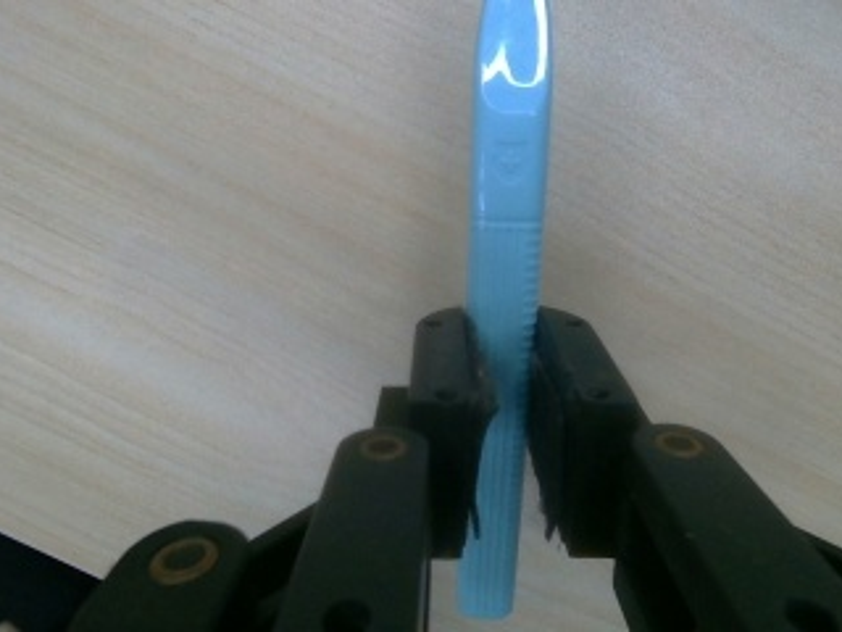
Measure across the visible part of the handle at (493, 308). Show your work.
Real span ≈ 1.1 cm
Edges: (469, 307), (535, 310)
Span in the image = √((535 - 469)² + (310 - 307)²) = 66 px
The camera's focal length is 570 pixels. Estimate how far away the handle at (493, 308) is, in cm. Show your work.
Distance = focal length × real span / span in the image = 570 × 1.1 / 66 = 9.5 cm
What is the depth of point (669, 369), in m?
0.139
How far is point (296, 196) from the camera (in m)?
0.134
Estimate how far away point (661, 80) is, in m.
0.123
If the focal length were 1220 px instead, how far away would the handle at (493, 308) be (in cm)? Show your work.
Distance = focal length × real span / span in the image = 1220 × 1.1 / 66 = 20.3 cm
